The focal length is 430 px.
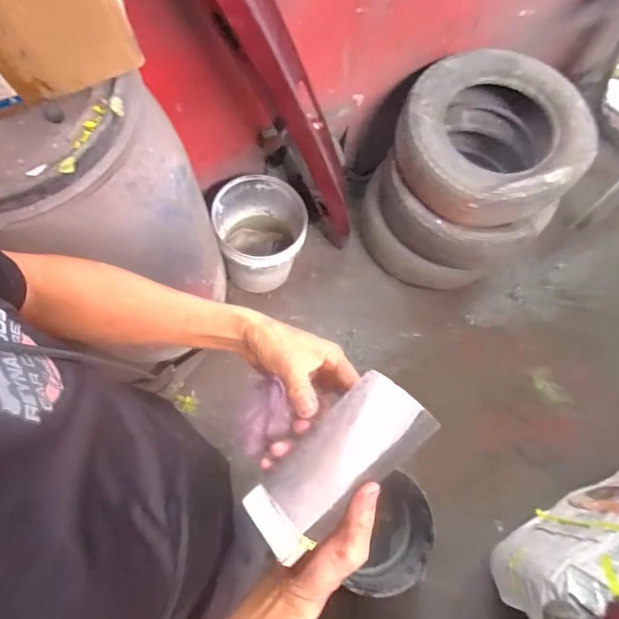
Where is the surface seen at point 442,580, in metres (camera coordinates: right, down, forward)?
(0.398, 0.812, 1.260)

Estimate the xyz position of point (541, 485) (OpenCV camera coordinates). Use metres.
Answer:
(0.725, 0.552, 1.331)

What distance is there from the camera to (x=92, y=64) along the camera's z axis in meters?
0.610

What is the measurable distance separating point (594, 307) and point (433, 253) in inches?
27.92

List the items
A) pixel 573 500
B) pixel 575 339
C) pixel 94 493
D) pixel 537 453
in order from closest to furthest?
pixel 94 493, pixel 573 500, pixel 537 453, pixel 575 339

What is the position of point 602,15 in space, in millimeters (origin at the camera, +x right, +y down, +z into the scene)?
(912, -915, 1385)

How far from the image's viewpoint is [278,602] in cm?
35.3

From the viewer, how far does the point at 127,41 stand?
2.047 feet

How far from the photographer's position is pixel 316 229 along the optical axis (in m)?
1.559

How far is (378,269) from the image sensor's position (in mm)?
1561

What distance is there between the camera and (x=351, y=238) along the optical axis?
62.82 inches

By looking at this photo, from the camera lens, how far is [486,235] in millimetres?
1264

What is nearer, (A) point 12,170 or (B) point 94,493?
(B) point 94,493

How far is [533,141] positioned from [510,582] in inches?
50.68

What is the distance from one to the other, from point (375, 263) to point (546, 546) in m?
0.964

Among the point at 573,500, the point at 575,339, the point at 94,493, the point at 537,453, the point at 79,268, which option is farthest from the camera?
the point at 575,339

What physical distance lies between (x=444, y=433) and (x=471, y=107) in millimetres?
1066

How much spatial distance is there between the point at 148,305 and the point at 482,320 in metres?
1.311

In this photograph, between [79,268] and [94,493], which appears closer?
[94,493]

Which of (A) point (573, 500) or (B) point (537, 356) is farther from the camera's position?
(B) point (537, 356)

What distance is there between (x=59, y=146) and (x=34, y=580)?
59.7 cm

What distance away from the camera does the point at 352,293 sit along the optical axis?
5.187ft

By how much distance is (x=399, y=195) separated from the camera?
130.0cm
